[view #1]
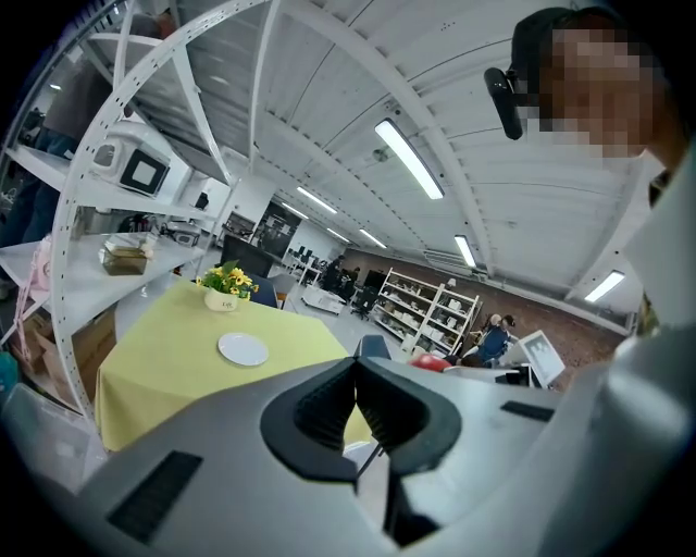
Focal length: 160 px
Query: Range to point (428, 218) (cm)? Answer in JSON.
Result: {"estimate_cm": 327}
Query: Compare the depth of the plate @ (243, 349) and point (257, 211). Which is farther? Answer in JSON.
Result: {"estimate": "point (257, 211)"}
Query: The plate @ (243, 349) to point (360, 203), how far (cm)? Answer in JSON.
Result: {"estimate_cm": 420}
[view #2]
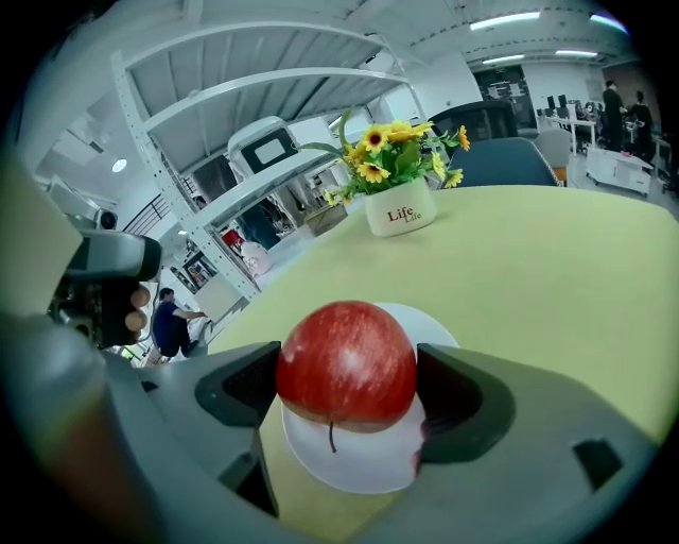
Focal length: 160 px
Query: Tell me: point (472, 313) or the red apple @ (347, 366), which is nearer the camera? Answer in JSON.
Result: {"estimate": "red apple @ (347, 366)"}
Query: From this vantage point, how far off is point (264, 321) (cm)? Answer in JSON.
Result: {"estimate_cm": 26}
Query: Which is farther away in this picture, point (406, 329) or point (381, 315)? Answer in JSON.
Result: {"estimate": "point (406, 329)"}
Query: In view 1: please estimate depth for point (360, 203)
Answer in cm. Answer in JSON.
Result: {"estimate_cm": 399}
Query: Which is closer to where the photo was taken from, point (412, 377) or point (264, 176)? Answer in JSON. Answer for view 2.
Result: {"estimate": "point (412, 377)"}
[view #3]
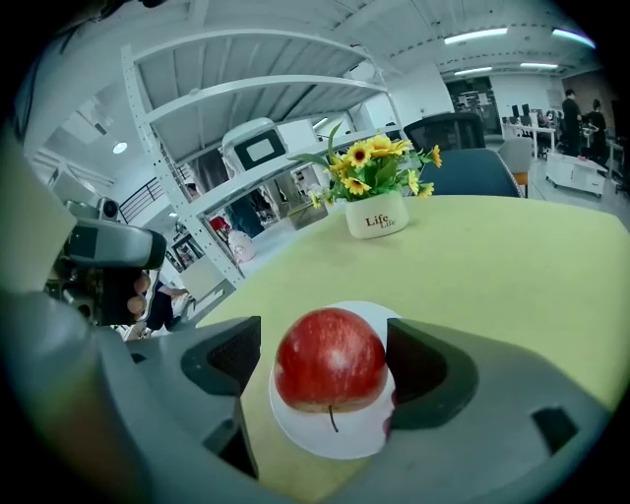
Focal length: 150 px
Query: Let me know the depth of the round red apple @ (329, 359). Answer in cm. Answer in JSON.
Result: {"estimate_cm": 6}
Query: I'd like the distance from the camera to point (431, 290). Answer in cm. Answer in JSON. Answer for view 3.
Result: {"estimate_cm": 14}
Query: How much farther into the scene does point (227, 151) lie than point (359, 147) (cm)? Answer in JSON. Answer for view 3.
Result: {"estimate_cm": 40}
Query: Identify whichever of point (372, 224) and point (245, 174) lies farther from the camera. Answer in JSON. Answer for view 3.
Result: {"estimate": "point (245, 174)"}
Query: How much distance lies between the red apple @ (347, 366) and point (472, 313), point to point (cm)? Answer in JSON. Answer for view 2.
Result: {"estimate_cm": 12}
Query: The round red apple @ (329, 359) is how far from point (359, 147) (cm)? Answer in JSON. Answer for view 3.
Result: {"estimate_cm": 23}
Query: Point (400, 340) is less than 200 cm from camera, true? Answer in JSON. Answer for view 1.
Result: {"estimate": false}
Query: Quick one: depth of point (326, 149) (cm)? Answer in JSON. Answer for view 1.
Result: {"estimate_cm": 253}
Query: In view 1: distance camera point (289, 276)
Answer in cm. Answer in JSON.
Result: {"estimate_cm": 200}
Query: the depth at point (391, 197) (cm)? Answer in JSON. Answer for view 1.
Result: {"estimate_cm": 319}
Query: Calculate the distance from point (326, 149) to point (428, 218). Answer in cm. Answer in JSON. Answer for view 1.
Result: {"estimate_cm": 248}
